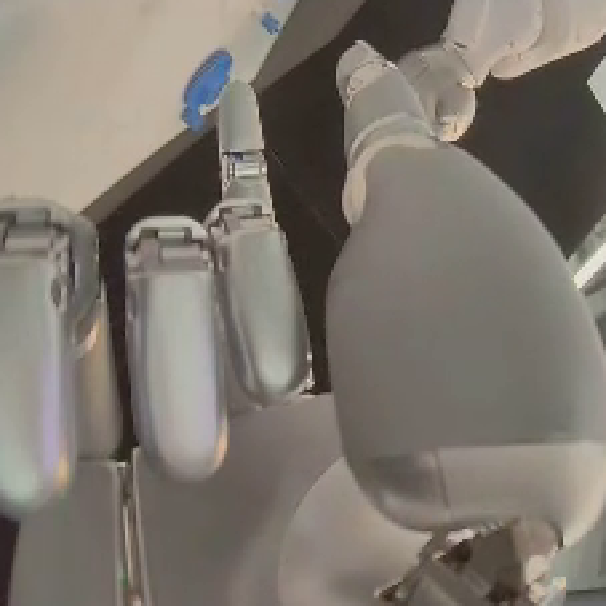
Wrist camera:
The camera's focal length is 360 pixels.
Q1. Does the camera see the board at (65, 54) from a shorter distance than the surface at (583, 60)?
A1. yes

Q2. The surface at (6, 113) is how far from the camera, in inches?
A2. approximately 5 in

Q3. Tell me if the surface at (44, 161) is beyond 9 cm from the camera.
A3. yes

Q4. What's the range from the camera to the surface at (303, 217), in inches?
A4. approximately 41 in

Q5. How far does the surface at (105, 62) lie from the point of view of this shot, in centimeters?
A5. approximately 18 cm

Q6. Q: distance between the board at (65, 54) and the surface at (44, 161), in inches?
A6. approximately 3 in

